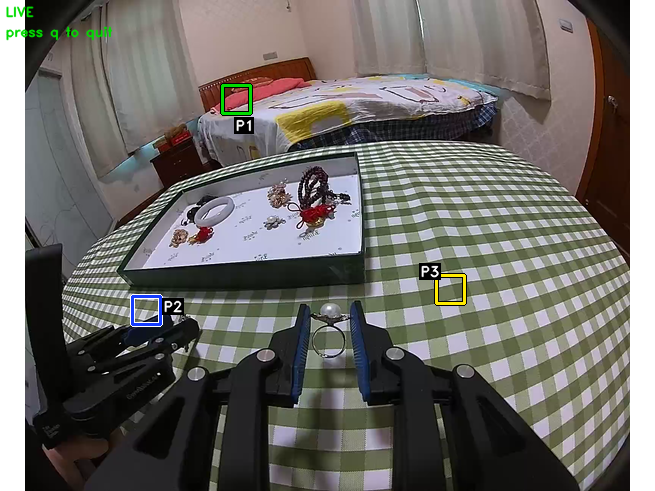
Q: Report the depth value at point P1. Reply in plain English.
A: Depth: 1641 mm.
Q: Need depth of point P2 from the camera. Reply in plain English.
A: 206 mm from the camera.
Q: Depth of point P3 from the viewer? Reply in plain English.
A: Somewhere near 168 mm.
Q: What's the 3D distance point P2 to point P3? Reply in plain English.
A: Best guess: 322 mm.
